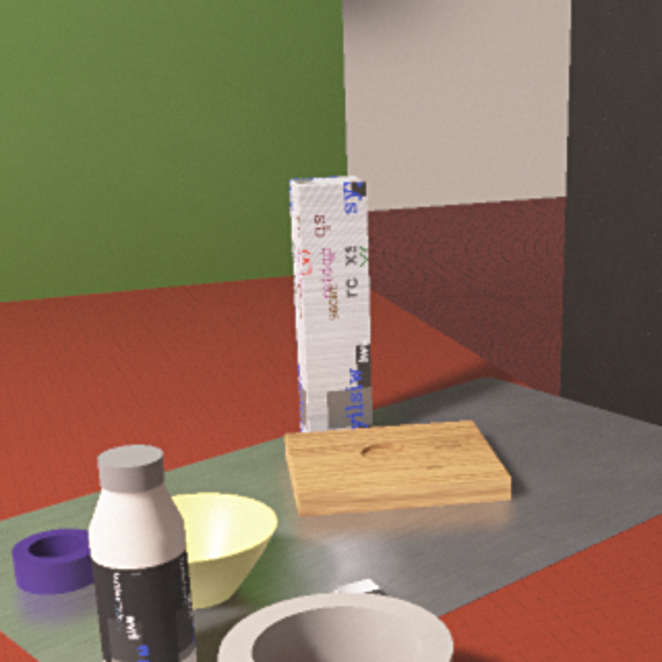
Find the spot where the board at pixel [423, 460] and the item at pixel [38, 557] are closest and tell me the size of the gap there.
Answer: ~132 millimeters
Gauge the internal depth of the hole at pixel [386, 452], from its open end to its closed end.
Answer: ~4 millimeters
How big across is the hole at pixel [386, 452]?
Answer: ~36 millimeters
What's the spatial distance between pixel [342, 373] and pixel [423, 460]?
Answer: ~111 millimeters
